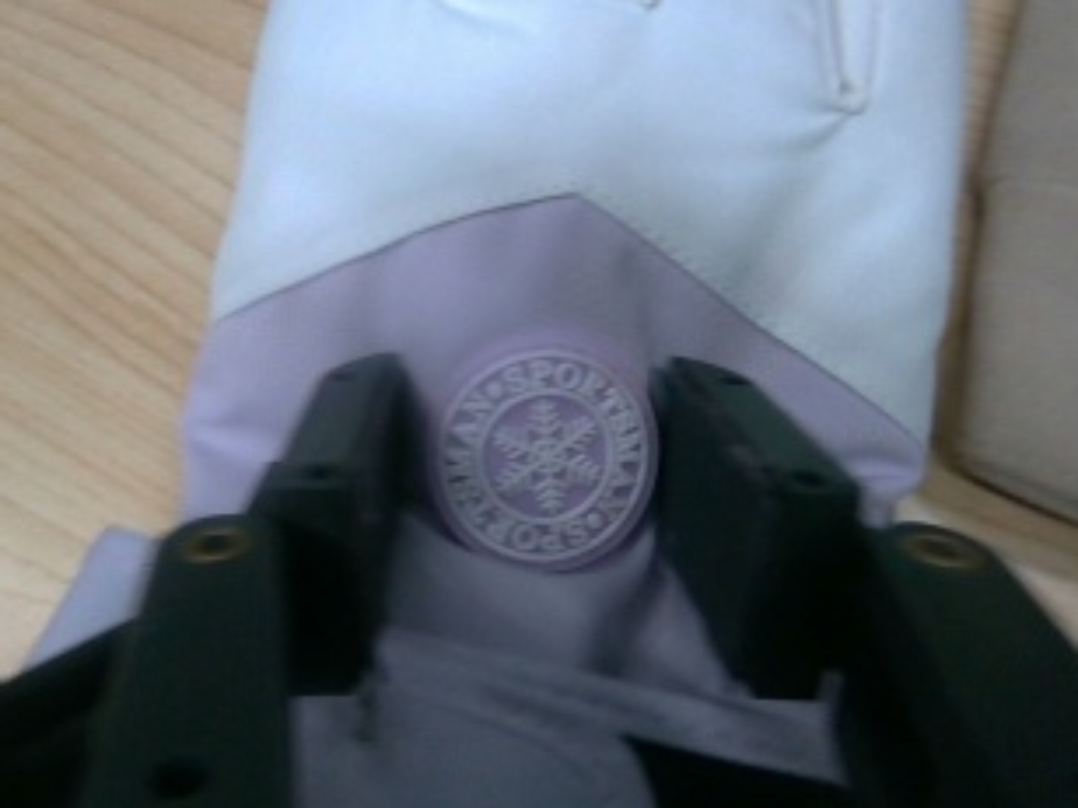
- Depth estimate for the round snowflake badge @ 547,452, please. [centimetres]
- About 8.8cm.
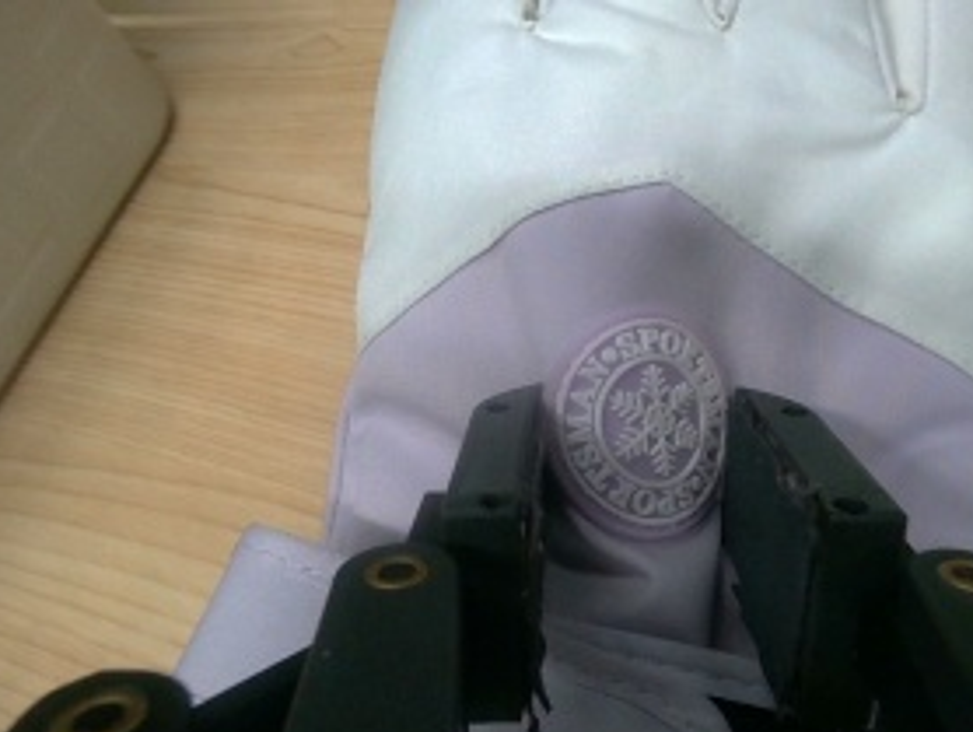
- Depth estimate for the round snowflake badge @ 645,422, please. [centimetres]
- About 9.7cm.
